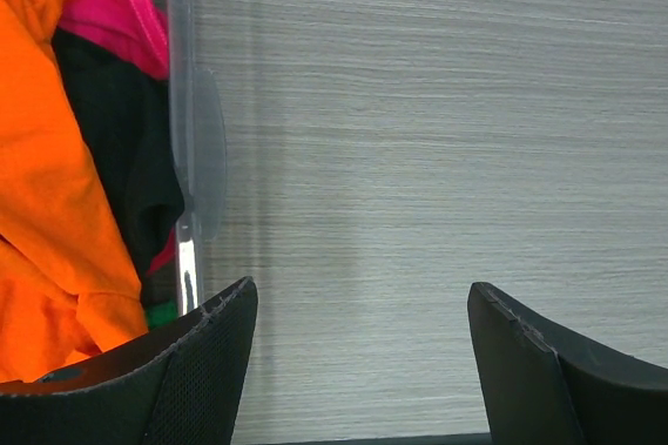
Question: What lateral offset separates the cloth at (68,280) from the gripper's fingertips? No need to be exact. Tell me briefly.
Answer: Probably 147 mm left.

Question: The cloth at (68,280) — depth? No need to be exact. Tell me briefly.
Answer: The cloth at (68,280) sits about 224 mm away.

